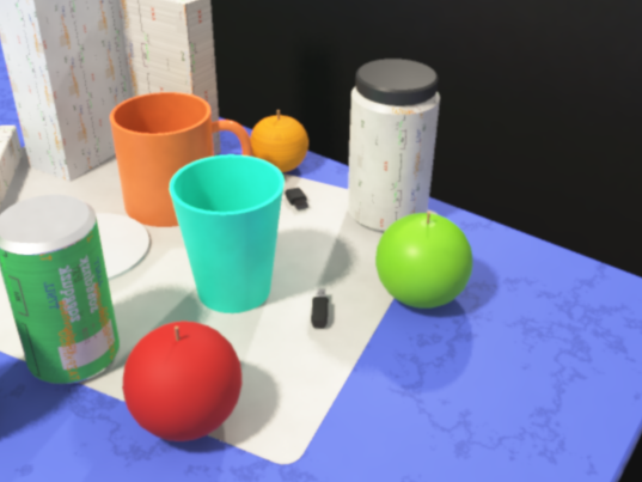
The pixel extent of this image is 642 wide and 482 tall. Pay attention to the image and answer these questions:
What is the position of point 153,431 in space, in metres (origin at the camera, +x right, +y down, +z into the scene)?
(-0.103, 0.117, 0.459)

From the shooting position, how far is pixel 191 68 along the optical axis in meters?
0.713

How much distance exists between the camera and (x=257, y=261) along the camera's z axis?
0.560m

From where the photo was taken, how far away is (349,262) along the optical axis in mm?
644

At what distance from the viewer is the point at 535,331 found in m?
0.576

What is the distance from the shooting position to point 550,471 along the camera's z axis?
0.472 meters

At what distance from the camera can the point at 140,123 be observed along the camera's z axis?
70.5cm

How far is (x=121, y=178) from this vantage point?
678mm

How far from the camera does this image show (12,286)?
1.555 ft

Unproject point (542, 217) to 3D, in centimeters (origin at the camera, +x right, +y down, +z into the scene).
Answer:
(30.6, -3.3, 101.7)

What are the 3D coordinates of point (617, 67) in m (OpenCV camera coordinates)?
(0.349, -0.204, 0.856)

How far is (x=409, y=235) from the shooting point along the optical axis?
56.1 centimetres

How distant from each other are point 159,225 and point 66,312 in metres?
0.208
